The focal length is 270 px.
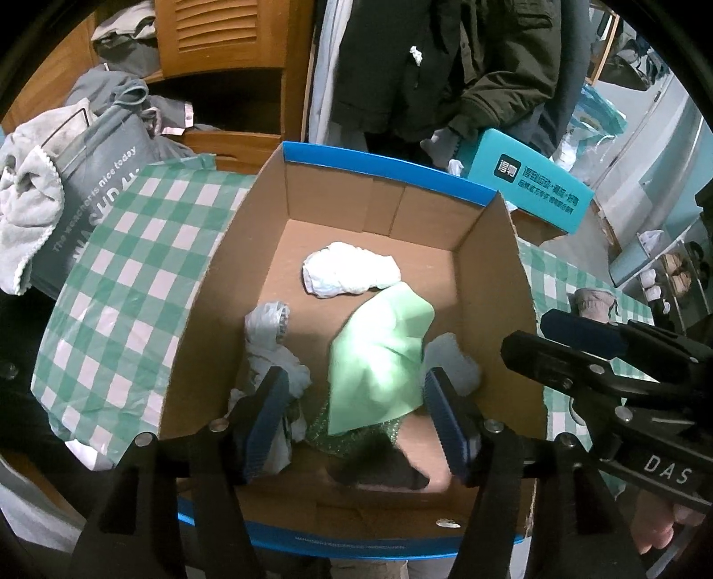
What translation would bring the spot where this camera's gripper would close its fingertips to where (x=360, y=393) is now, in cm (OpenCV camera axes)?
(0.5, 4.1, 8.3)

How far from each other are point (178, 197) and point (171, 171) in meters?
0.065

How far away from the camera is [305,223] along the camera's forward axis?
0.321m

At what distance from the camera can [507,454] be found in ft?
0.193

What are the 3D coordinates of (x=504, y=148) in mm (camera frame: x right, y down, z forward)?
(290, -295, 413)

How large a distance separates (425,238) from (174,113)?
0.843m

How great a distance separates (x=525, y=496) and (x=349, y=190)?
31.2cm

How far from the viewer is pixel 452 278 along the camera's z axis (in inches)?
12.28

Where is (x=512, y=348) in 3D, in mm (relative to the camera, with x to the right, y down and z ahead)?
(70, 21, 106)

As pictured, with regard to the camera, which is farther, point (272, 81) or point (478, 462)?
point (272, 81)

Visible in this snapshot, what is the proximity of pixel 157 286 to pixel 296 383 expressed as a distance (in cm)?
21.3

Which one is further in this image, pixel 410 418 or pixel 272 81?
pixel 272 81

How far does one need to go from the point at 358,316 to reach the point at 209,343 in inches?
5.04

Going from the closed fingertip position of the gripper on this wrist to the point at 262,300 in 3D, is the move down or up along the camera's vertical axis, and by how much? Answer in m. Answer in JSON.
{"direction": "up", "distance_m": 0.035}

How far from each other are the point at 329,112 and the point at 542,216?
0.530m

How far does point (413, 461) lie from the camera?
8.48 inches

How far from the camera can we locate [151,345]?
234 mm

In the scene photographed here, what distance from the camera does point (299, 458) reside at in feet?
0.671

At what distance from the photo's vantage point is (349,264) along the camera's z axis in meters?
0.257

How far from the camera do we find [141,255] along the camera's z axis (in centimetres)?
27.1

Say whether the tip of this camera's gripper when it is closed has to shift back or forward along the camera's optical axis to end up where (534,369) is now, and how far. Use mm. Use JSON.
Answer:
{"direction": "back", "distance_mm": 35}

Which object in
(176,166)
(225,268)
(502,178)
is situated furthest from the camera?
(502,178)

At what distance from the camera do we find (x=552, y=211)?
48.6cm

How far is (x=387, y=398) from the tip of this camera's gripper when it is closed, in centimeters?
10.5

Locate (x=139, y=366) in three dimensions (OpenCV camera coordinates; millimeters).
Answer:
(-232, 71, 220)

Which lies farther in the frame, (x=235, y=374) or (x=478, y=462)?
(x=235, y=374)

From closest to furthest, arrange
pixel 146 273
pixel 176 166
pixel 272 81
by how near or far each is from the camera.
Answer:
pixel 146 273
pixel 176 166
pixel 272 81
